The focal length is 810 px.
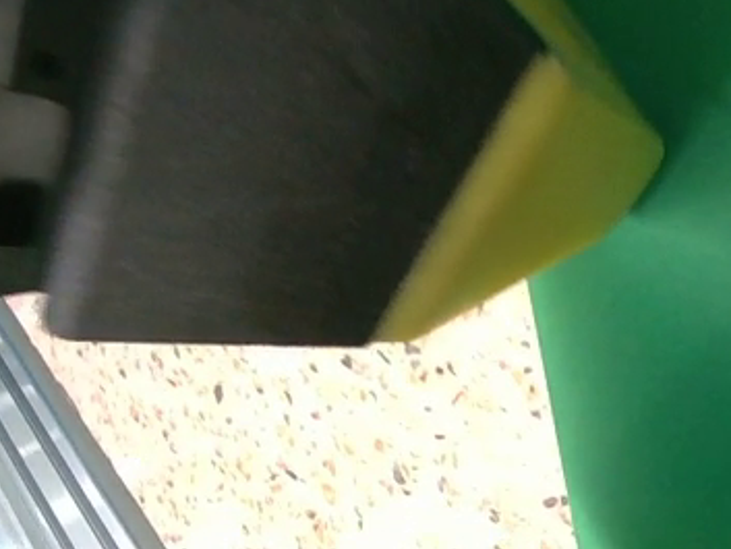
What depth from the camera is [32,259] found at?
0.09 m

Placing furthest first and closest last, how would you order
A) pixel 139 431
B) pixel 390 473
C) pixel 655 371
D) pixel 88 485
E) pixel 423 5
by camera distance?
1. pixel 88 485
2. pixel 139 431
3. pixel 390 473
4. pixel 655 371
5. pixel 423 5

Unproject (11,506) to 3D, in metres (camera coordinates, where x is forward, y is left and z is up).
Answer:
(0.313, 0.136, -0.089)

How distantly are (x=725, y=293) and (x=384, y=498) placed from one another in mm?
80

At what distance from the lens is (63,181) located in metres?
0.08

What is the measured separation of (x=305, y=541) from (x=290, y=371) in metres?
0.04

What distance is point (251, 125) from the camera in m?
0.07

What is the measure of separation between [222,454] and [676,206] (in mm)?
129

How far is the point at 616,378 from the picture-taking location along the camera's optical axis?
11.2cm

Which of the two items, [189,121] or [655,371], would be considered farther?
[655,371]

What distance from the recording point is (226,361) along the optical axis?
0.610ft

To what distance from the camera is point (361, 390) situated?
0.15 meters

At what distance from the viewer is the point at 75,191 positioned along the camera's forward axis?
0.07 meters

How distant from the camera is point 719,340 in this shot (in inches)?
3.96

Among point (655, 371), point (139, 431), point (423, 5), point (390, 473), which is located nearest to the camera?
point (423, 5)

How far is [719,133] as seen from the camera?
0.10 meters

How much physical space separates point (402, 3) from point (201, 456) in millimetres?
160

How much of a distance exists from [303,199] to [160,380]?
14.8 cm

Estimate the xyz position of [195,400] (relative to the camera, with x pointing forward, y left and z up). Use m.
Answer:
(0.199, 0.041, -0.031)

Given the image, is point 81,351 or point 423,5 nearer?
point 423,5

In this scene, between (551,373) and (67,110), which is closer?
(67,110)

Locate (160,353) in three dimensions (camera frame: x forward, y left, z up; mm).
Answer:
(208, 52, -20)
